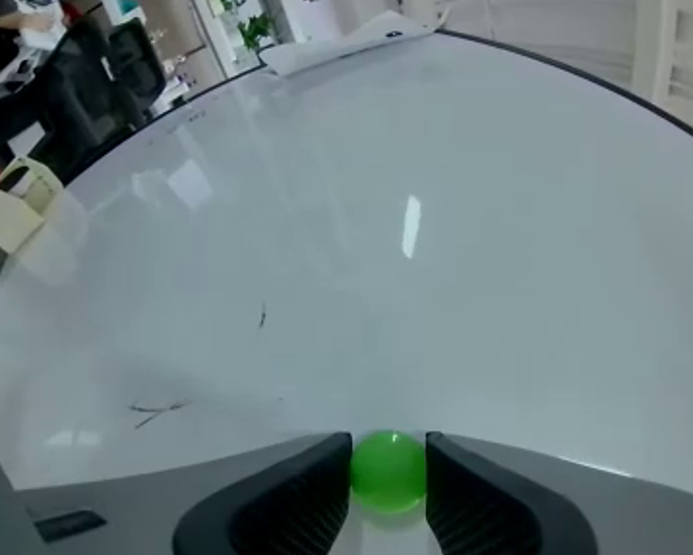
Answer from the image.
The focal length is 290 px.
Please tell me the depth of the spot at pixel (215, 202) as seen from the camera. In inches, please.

Approx. 9.5 in

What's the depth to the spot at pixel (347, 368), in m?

Approx. 0.132 m

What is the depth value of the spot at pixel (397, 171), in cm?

Approx. 20.7 cm

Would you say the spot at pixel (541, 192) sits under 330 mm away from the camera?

Yes

